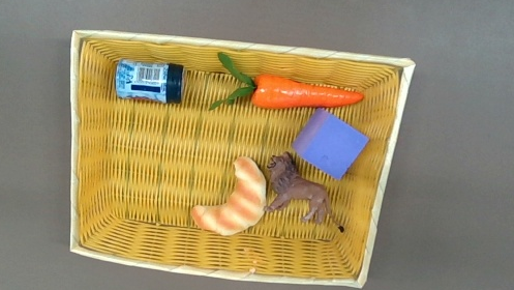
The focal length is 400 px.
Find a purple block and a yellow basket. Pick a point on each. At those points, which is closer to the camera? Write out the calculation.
Purple block: at (329, 143), depth ~ 47.1 cm
Yellow basket: at (149, 160), depth ~ 54.3 cm
Compare the depths: 47.1 < 54.3
Closer: purple block
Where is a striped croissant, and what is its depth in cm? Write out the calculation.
Pixel: (228, 219)
Edges: (211, 230), (262, 173)
Size in pixels = sqrt((262 - 211)**2 + (230 - 173)**2) = 76 px
Physical size ~ 10.1 cm
Depth = focal length * physical size / size in pixels = 400 * 10.1 / 76 = 53.2 cm
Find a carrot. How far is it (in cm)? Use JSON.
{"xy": [271, 91], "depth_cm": 48.2}
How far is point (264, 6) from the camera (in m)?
0.49
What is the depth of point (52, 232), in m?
0.58
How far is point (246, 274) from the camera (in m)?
0.52
